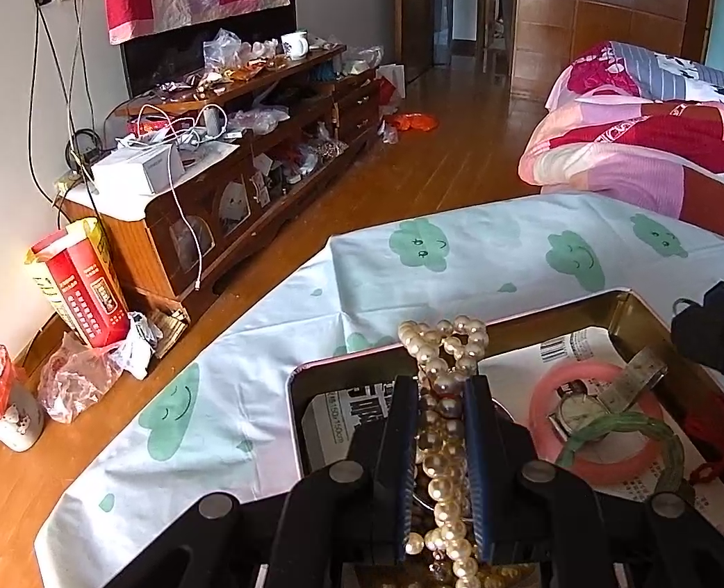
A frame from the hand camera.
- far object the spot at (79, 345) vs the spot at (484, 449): The spot at (79, 345)
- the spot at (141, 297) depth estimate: 117.5 cm
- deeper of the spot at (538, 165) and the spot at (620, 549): The spot at (538, 165)
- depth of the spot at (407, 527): 7.4 cm
